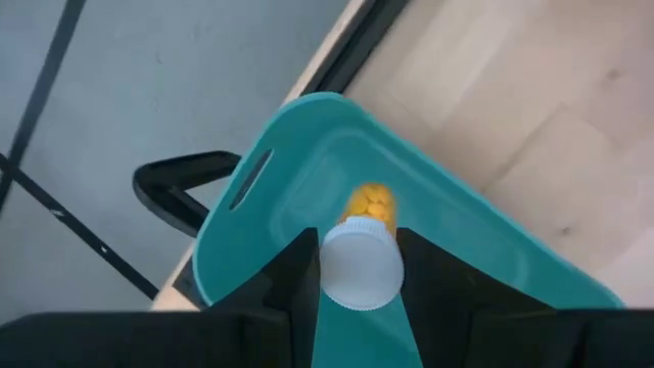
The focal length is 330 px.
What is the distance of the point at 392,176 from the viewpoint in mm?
230

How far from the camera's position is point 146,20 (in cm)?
114.9

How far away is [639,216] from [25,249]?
2.09 m

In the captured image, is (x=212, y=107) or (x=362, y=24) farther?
(x=212, y=107)

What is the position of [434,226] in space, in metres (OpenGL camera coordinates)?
(0.074, -0.028, -0.231)

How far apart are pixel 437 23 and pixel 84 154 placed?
5.083 feet

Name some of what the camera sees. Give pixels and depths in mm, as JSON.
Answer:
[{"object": "orange medicine bottle", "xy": [370, 204], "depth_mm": 125}]

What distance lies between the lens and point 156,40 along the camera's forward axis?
115.2 centimetres

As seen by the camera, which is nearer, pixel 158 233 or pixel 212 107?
pixel 212 107

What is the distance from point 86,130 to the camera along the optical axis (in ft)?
4.28

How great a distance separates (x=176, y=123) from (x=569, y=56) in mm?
1236

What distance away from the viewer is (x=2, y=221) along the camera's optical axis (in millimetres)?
1516

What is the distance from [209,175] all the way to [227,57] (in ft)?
3.06

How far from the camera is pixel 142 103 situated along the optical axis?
1.22 m

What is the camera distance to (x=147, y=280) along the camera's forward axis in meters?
1.38

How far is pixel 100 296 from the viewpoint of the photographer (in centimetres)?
146.0

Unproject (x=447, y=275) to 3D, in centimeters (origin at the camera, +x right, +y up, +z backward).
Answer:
(2.6, -1.9, -7.2)
